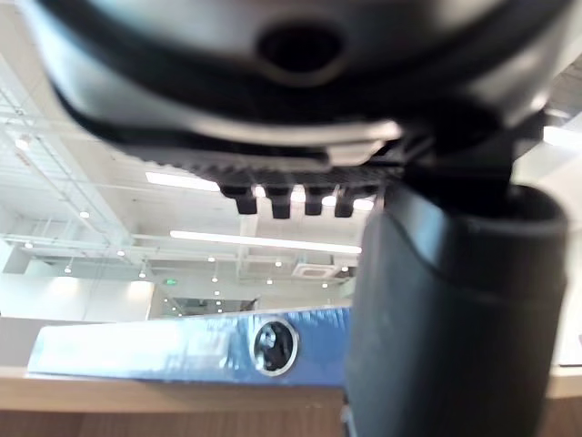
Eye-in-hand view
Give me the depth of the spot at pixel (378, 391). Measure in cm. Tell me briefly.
From the lens, the spot at pixel (378, 391) is about 6.1 cm away.
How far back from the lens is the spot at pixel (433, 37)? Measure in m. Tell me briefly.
The spot at pixel (433, 37) appears at a camera distance of 0.041 m.
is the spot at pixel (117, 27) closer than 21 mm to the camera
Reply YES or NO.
NO
